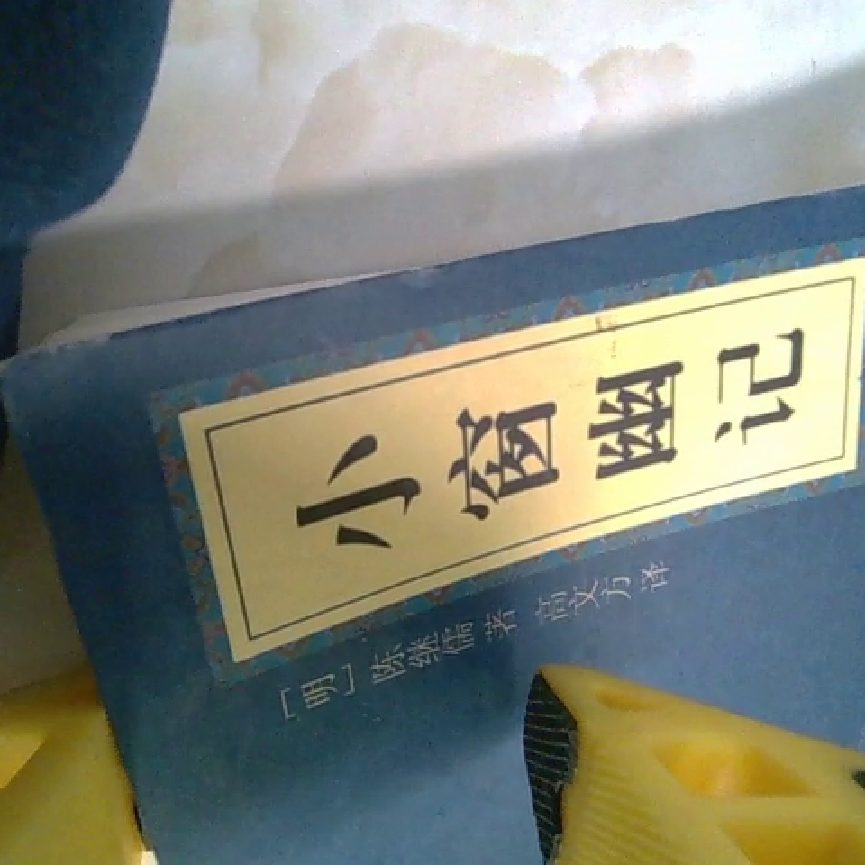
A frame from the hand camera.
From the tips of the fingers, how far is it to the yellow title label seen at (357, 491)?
around 32 millimetres
